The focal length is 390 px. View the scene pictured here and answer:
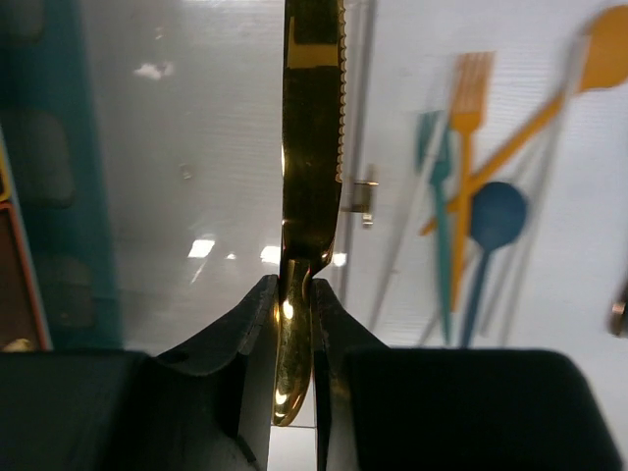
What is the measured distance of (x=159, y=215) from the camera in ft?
0.93

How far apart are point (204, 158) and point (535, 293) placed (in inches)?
10.39

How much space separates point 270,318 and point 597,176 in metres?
0.26

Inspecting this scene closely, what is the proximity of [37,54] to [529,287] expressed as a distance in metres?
0.38

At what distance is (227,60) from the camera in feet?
0.79

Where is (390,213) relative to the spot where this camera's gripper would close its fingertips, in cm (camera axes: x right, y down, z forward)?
(6.2, -3.7, 12.2)

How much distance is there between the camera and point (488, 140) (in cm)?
24.8

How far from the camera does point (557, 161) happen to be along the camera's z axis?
0.821ft

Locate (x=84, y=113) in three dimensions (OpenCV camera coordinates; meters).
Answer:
(-0.153, -0.087, 0.257)

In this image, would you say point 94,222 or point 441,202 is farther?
point 94,222

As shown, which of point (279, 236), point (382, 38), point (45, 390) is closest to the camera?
point (45, 390)

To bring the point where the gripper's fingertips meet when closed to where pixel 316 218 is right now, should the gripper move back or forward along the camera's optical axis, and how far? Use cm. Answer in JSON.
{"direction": "back", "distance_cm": 2.4}

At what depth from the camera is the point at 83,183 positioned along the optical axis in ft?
0.91

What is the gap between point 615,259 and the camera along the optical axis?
0.27m

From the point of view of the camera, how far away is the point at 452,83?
0.773 feet

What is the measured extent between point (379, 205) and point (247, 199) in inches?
3.67

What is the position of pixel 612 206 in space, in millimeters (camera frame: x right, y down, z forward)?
(207, -24, 259)

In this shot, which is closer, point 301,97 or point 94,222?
point 301,97

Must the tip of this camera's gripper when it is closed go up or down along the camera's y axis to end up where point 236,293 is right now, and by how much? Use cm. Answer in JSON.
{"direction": "down", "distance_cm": 2.5}

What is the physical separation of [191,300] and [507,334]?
0.26 m

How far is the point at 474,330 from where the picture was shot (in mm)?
304

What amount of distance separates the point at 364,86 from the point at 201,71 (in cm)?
10.4

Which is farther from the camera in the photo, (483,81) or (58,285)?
(58,285)

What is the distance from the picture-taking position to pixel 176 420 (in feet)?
0.15

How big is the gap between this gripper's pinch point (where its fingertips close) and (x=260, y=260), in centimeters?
14.7

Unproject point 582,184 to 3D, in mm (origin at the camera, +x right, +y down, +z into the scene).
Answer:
(183, -38, 255)

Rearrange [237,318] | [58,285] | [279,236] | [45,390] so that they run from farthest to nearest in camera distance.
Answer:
[58,285] > [279,236] > [237,318] > [45,390]
